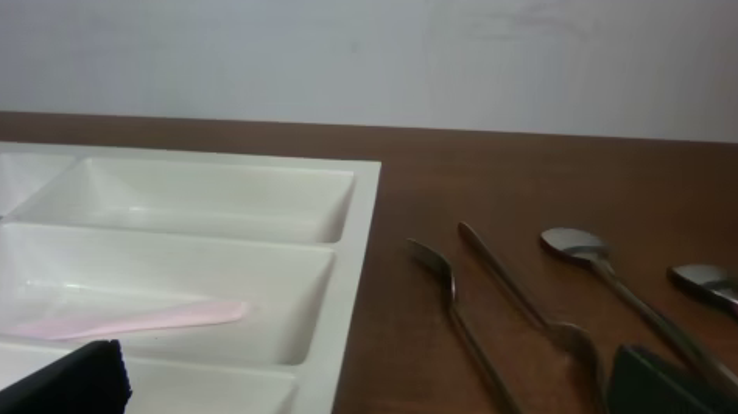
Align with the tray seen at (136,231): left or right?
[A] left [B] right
[A] left

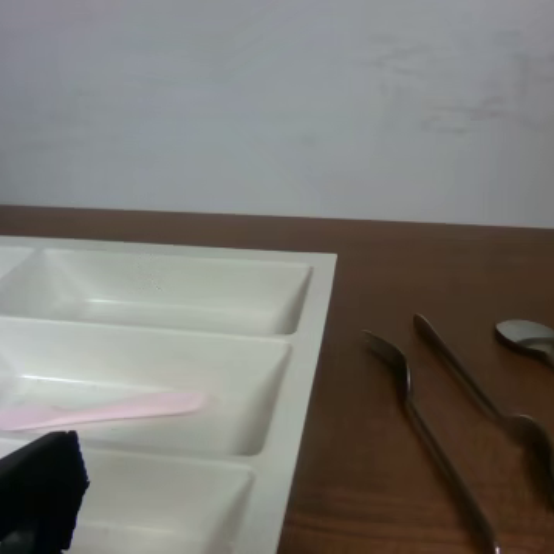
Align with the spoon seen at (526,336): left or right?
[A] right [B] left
[A] right

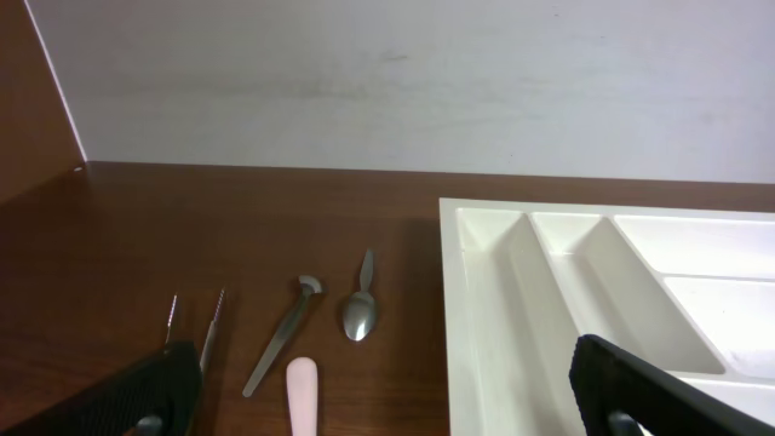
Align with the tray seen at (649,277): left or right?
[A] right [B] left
[A] right

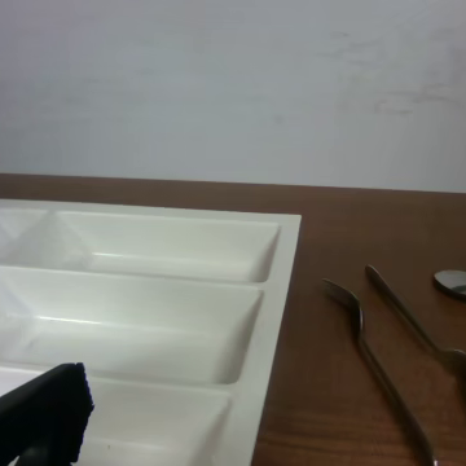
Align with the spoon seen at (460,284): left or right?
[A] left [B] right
[B] right

